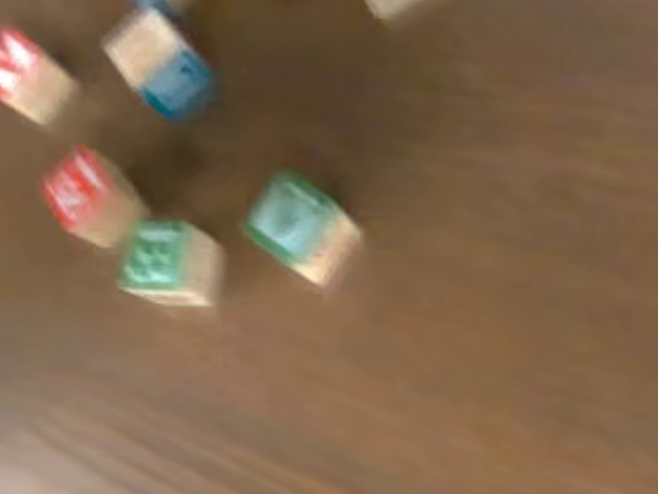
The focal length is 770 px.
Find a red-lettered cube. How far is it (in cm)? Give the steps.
Location: (97, 208)
Edges: (65, 228), (120, 173)
Apparent size = √((120 - 65)² + (228 - 173)²) = 78 px
Actual size ≈ 3.6 cm
Depth = focal length × actual size / apparent size = 770 × 3.6 / 78 = 35.5 cm
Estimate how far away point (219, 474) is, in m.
0.332
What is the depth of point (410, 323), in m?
0.307
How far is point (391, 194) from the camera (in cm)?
32.1
